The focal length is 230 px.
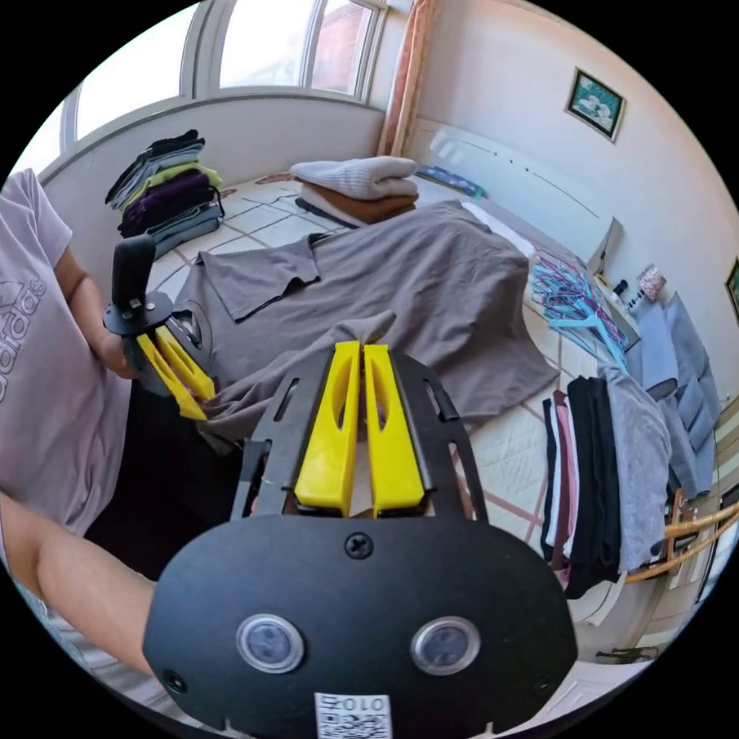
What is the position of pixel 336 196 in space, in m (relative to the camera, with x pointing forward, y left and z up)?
(0.563, 0.096, 0.510)

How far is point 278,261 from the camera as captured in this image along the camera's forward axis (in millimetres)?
464

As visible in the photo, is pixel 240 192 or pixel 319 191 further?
pixel 240 192

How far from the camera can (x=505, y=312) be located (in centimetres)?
42.8

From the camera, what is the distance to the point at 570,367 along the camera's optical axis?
0.47 metres

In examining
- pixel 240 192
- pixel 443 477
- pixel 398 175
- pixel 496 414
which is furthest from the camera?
pixel 240 192

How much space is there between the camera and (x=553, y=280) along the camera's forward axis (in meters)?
0.64

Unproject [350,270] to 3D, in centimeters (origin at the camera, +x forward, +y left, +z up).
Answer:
(44.2, 3.8, 20.1)

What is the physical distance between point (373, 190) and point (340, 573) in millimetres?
708

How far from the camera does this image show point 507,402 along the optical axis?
0.35 metres

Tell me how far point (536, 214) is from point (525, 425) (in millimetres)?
1931

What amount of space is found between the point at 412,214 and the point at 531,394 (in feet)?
1.59

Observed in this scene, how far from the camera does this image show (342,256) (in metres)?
0.47

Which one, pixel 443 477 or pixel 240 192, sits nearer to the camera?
pixel 443 477

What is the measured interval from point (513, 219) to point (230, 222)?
5.546 ft

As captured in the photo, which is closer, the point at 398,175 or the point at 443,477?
the point at 443,477

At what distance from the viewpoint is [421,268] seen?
1.390ft

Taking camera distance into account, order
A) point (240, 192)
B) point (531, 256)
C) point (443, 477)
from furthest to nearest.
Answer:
point (240, 192)
point (531, 256)
point (443, 477)

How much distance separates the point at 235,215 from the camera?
2.038 feet

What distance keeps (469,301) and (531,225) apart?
169.7cm

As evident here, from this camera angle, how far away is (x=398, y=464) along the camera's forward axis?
6.8cm

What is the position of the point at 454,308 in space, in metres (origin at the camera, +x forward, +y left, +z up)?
(0.402, -0.158, 0.114)

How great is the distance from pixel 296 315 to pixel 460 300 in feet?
0.99
